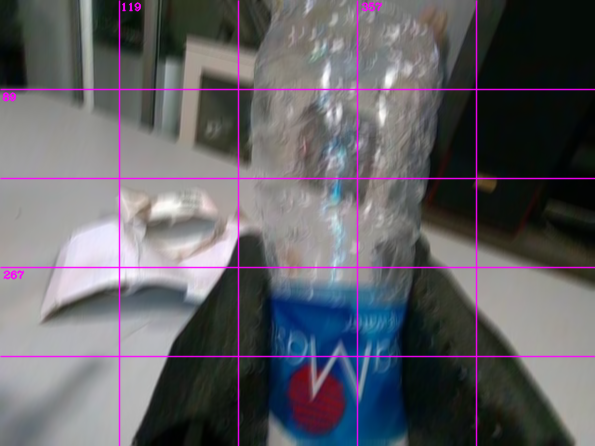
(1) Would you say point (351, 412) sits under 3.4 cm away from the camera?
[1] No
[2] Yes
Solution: 1
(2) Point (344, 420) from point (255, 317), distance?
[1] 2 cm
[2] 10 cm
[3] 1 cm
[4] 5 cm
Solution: 1
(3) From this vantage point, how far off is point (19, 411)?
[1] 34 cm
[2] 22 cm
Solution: 2
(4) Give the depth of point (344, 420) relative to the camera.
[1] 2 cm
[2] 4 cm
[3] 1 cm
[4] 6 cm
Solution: 4
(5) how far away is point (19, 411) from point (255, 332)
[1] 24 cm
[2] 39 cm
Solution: 1
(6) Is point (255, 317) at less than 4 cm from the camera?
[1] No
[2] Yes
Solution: 1
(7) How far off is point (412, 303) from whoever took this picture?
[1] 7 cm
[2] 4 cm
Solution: 1
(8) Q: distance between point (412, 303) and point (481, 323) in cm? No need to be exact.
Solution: 1 cm
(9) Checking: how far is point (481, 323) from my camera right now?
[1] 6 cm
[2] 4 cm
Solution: 1
